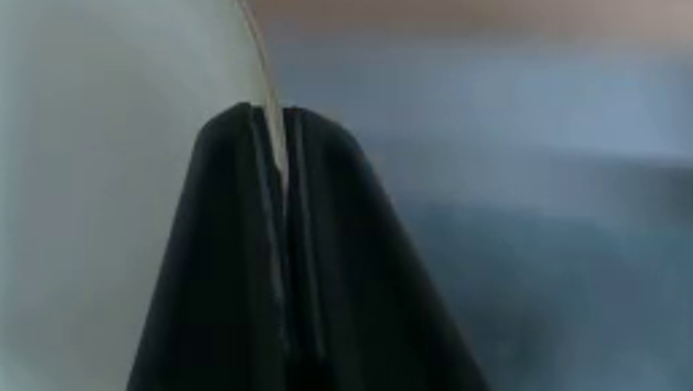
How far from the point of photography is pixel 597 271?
950mm

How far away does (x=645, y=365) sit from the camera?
0.934m

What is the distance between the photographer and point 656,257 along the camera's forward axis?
36.96 inches

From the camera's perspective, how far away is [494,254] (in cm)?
96.3
